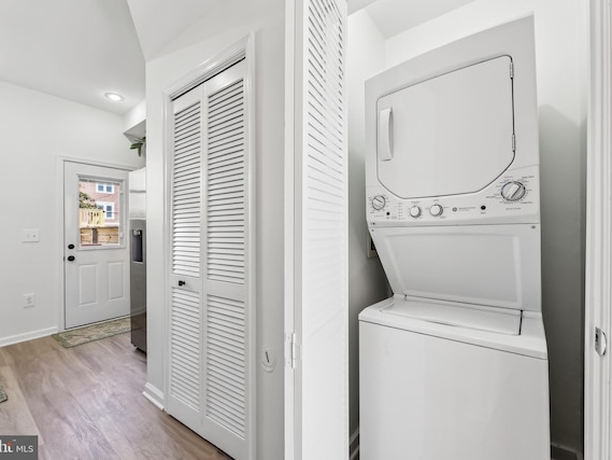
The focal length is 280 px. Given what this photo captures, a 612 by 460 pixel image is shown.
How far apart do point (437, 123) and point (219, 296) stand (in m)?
1.37

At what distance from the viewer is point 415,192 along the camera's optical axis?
1269 millimetres

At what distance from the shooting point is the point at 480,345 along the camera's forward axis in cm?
98

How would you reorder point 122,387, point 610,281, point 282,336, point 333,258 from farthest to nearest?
point 122,387 → point 282,336 → point 333,258 → point 610,281

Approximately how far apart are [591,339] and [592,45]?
0.77 metres

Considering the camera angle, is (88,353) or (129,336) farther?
(129,336)

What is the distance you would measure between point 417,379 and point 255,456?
89 centimetres

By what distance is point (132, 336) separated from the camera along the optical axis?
2865 mm

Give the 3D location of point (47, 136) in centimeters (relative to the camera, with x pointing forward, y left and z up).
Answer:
(327, 295, 107)

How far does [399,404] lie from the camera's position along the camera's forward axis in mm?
1139

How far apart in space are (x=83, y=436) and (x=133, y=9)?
265 cm

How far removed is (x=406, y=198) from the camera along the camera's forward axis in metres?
1.29

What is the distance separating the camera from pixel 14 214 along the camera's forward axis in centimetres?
304

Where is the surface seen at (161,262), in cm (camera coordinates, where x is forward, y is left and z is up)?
(197, 99, -22)

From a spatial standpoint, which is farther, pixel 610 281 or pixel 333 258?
pixel 333 258

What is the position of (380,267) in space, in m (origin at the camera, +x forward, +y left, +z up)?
(1.88, -0.49, -0.25)

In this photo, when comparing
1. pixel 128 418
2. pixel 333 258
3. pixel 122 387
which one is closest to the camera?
pixel 333 258

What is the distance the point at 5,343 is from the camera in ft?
9.77

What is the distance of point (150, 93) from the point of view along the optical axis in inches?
82.2

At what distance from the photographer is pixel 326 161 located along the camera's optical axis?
97cm

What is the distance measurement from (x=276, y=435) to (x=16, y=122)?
4.02 m

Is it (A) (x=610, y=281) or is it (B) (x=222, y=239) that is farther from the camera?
(B) (x=222, y=239)

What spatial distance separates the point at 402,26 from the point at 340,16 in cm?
102
